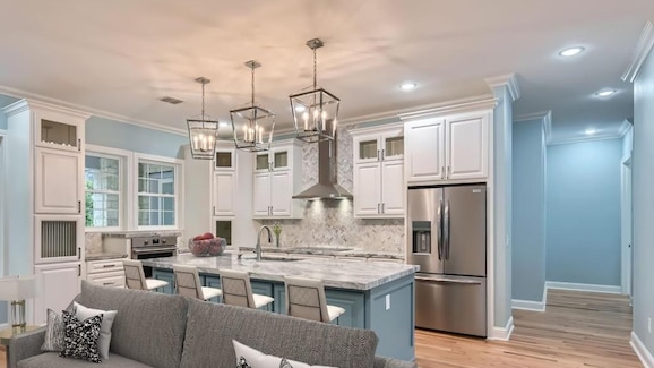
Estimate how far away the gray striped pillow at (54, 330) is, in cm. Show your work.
Edge pixels: (57, 311), (51, 352)
Actual span ≈ 28.7 cm
Span in the image = sqrt((57 - 51)^2 + (352 - 311)^2) = 41 px
Focal length ≈ 400 px
Distance from the camera = focal length * actual span / span in the image = 400 * 28.7 / 41 = 280.0 cm
